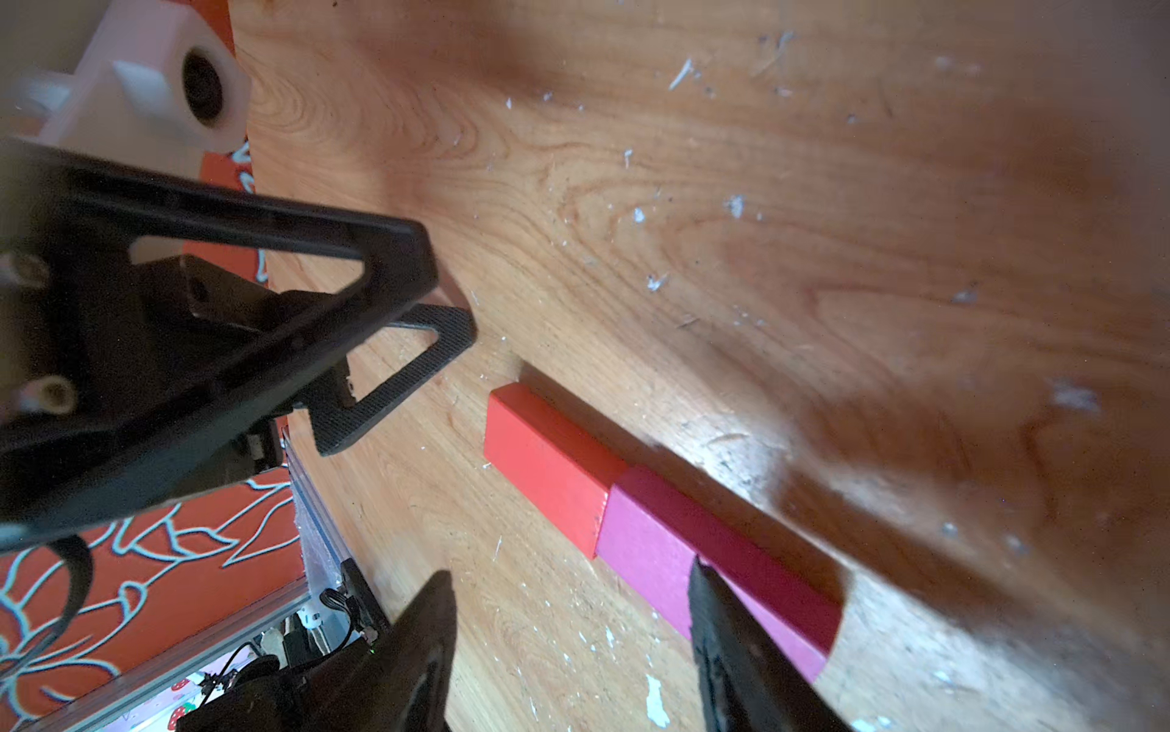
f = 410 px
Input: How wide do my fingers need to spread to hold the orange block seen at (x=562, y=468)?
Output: ~3.4 cm.
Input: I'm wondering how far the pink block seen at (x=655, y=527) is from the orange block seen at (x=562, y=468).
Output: ~3.7 cm.
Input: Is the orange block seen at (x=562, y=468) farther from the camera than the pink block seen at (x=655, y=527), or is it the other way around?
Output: The orange block.
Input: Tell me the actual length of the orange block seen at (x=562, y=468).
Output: ~5.8 cm.
